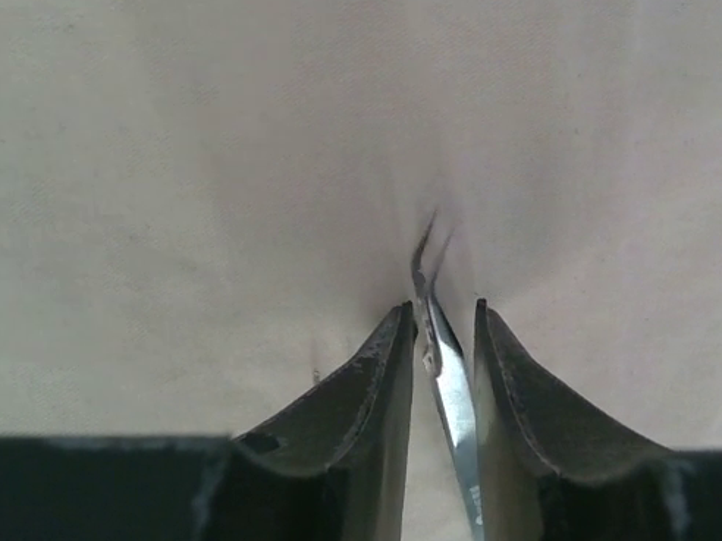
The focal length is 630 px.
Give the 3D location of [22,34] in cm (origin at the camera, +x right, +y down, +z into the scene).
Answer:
(-5.6, -4.0, 11.2)

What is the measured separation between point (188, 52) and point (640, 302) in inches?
5.01

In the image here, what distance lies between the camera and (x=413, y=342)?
0.145 m

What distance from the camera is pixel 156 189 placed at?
12.8cm

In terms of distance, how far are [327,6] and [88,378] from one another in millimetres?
91

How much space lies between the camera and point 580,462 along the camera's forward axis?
65mm

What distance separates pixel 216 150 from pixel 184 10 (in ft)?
0.084

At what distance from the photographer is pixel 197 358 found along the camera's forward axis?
14.5cm

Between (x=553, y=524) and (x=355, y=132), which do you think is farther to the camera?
(x=355, y=132)

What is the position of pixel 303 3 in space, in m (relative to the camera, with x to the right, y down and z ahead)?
(-0.010, -0.049, 0.118)

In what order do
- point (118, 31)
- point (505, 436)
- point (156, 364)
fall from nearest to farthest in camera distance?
point (505, 436), point (118, 31), point (156, 364)

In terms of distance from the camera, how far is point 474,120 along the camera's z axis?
0.134 m

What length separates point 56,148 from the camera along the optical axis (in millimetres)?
121

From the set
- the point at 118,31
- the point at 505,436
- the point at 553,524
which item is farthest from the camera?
the point at 118,31

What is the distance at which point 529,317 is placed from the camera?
160 millimetres

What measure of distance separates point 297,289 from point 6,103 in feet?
0.207

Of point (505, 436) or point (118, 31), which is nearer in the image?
point (505, 436)

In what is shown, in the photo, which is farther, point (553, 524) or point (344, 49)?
point (344, 49)

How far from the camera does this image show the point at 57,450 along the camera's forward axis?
3.6 cm

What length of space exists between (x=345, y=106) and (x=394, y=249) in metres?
0.034

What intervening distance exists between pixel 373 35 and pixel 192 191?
47 mm

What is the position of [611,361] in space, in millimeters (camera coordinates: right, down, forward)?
(71, 26, 172)

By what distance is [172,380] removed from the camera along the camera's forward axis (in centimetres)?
14.6
